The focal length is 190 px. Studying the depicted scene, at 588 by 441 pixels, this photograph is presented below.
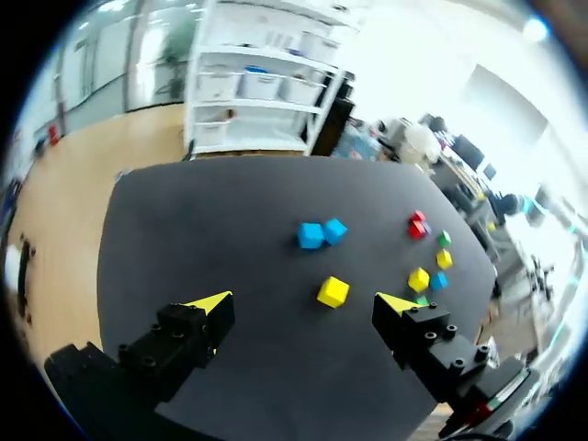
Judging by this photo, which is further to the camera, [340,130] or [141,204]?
[340,130]

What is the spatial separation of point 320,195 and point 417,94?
3.175 meters

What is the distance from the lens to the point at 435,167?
2150 millimetres

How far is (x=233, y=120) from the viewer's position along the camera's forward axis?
65.57 inches

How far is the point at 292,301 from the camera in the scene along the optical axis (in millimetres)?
254

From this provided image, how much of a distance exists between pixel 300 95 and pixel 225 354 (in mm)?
1651

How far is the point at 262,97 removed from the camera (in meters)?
1.215

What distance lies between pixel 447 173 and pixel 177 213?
10.343 ft

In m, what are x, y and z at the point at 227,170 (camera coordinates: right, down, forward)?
(-0.160, -0.115, 0.377)

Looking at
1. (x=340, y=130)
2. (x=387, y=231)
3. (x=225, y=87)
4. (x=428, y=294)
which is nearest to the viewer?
(x=428, y=294)

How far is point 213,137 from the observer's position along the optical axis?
4.344ft

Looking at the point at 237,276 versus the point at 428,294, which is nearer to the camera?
the point at 237,276

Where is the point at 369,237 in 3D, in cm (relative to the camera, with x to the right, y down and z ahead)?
(13.9, 2.7, 38.6)

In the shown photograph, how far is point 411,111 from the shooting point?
240.2 centimetres

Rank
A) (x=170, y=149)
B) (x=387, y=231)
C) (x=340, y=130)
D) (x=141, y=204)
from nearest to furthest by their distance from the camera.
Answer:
(x=141, y=204) < (x=387, y=231) < (x=170, y=149) < (x=340, y=130)

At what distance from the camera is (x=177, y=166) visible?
0.339 m

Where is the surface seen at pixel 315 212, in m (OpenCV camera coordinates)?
(0.025, -0.023, 0.380)

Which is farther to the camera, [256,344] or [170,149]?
[170,149]

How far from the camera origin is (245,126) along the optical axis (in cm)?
169.4

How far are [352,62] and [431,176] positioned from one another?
2.017 meters

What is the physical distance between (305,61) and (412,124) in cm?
147.0

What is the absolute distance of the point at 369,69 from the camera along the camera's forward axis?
1.701 metres

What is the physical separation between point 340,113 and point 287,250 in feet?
5.936
